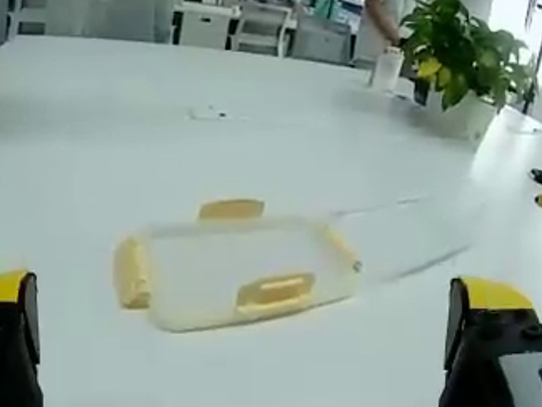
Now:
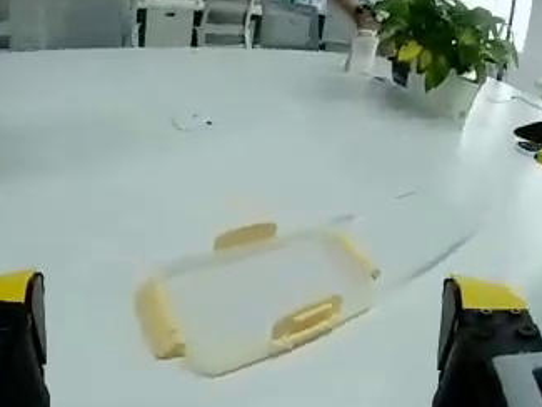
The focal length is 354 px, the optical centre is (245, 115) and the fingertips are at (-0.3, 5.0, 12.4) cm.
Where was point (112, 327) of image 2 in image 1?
[87, 274]
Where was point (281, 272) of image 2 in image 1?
[262, 249]
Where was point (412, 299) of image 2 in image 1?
[394, 296]
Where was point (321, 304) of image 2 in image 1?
[291, 277]
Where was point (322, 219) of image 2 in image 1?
[316, 210]
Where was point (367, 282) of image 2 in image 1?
[349, 273]
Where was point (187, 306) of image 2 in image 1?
[162, 266]
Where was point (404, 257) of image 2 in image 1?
[392, 257]
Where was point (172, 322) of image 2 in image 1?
[143, 275]
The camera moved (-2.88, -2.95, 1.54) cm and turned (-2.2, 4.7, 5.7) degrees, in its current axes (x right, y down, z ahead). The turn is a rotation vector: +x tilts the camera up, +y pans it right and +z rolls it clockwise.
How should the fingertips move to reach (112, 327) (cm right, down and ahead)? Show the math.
Match in image 1: (87, 274)
Lens distortion: too large to triangulate
Depth ≈ 20.8 cm
Right of the camera ≈ -9.5 cm
Down from the camera ≈ 15.2 cm
Offset = (right, down, depth) − fingertips = (-9.5, 15.2, 20.8) − (-0.3, 5.0, 12.4) = (-9.2, 10.2, 8.4) cm
Would closing now pinch that exact spot? no
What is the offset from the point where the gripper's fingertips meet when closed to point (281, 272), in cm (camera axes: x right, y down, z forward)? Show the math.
Match in image 1: (262, 249)
Lens distortion: too large to triangulate
Depth ≈ 28.7 cm
Right of the camera ≈ 3.1 cm
Down from the camera ≈ 13.7 cm
Offset = (right, down, depth) − fingertips = (3.1, 13.7, 28.7) − (-0.3, 5.0, 12.4) = (3.4, 8.7, 16.3) cm
Would closing now pinch that exact spot? no
